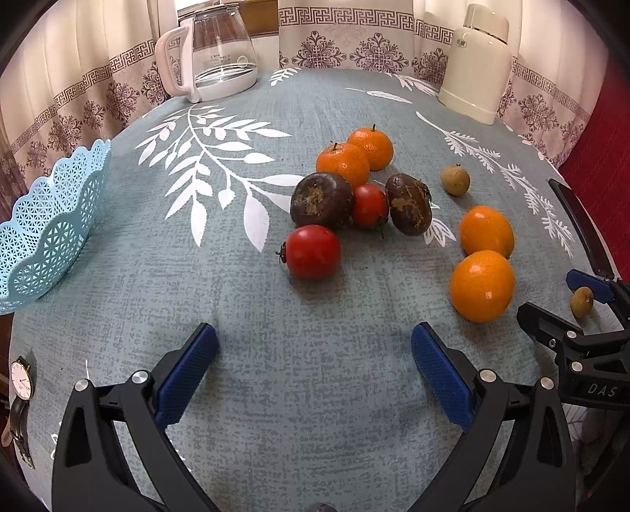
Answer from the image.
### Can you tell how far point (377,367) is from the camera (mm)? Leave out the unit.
102

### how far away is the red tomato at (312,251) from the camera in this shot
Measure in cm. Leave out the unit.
11.7

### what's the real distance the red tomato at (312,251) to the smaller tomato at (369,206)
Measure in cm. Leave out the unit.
4.9

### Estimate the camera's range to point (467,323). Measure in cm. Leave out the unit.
11.2

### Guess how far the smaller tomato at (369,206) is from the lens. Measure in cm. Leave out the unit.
13.9

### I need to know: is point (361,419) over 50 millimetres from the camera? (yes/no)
yes

